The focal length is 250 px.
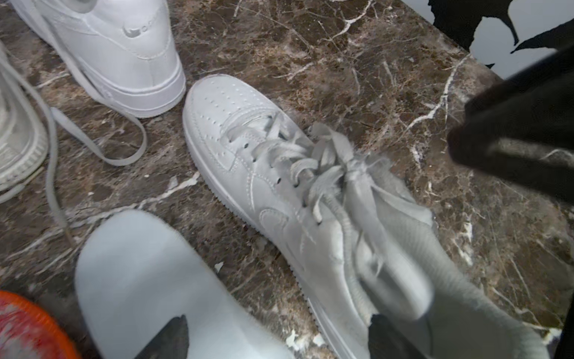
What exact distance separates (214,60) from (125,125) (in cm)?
12.3

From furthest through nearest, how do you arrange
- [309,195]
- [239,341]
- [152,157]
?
1. [152,157]
2. [239,341]
3. [309,195]

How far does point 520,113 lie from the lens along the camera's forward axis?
0.090 m

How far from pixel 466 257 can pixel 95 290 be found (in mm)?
327

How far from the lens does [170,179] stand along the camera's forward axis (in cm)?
22.8

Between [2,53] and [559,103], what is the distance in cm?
39.6

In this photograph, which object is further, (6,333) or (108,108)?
(108,108)

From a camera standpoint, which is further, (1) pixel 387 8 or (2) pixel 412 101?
(1) pixel 387 8

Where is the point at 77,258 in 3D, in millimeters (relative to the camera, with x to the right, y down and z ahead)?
(-164, 58, 186)

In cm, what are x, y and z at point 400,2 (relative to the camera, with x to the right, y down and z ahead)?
(18.5, -27.1, 42.8)

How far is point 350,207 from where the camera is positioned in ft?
0.456

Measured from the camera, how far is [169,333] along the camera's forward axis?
80 mm

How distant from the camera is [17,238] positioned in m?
0.183

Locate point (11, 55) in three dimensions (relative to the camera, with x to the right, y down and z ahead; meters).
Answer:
(-0.283, -0.119, 0.243)

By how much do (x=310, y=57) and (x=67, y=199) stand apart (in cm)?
30.1

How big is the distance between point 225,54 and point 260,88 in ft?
0.200

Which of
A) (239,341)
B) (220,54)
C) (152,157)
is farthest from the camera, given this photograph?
(220,54)

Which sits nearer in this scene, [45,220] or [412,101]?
[45,220]

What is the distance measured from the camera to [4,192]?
19.4cm

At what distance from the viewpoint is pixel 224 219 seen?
0.224 m

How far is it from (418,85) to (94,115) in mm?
390

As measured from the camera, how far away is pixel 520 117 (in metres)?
0.090

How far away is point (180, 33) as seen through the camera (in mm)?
303
